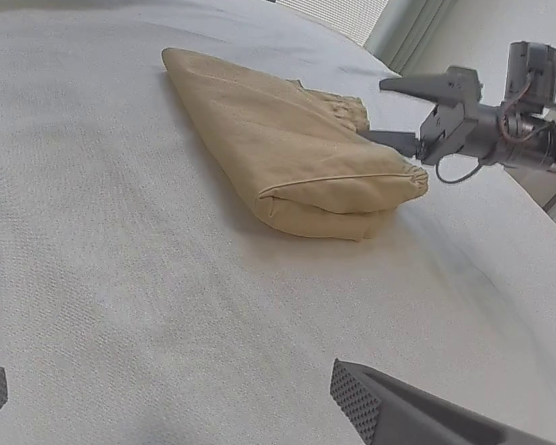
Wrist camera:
which is deeper pixel <138, 318> or pixel <134, 161>
pixel <134, 161>

what depth is pixel <272, 361> at
Answer in centimeters. Number only.
20

Less than 300cm between the lens and pixel <435, 33>?
Yep.

If I'm looking through this camera, how far away is pixel <167, 436>, in centimeters? Number only.
14

